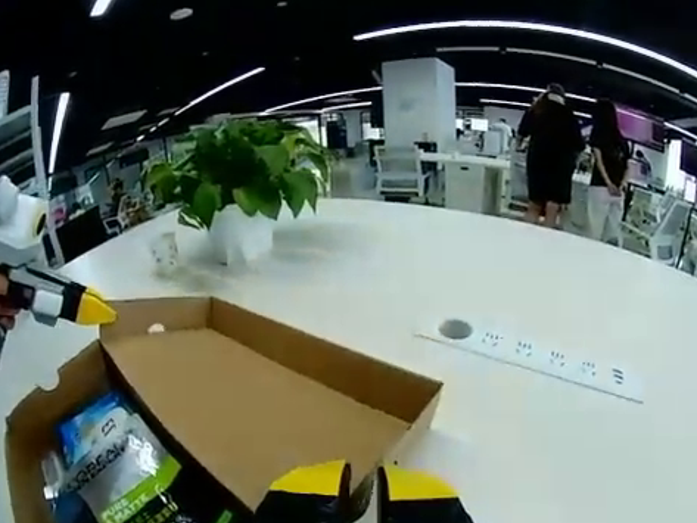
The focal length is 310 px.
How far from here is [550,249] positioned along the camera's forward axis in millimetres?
595

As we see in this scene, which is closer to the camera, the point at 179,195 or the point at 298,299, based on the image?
the point at 298,299

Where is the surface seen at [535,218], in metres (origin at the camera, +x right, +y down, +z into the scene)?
(1.592, -0.432, 2.338)

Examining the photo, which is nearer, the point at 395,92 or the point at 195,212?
the point at 195,212

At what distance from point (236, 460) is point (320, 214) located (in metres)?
0.85

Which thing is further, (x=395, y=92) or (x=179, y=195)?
(x=395, y=92)

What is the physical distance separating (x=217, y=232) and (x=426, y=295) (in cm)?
41.8

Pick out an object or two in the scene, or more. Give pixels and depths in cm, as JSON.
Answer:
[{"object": "lid", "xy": [260, 402], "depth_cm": 21.2}, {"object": "power strip", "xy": [540, 355], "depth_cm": 29.4}, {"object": "packets", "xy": [134, 506], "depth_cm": 11.0}]

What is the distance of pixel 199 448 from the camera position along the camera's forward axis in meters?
0.14

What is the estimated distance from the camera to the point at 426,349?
327 millimetres

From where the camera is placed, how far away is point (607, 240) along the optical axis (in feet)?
6.30

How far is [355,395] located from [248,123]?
0.50 meters

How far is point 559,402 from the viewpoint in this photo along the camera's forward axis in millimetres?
228

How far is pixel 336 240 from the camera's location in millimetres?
696

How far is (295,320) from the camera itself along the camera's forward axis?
40.7cm

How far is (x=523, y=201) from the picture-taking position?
8.434 feet

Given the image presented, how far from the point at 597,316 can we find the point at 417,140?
17.272 ft

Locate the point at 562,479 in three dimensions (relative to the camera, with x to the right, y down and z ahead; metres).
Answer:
(0.168, 0.161, 0.155)
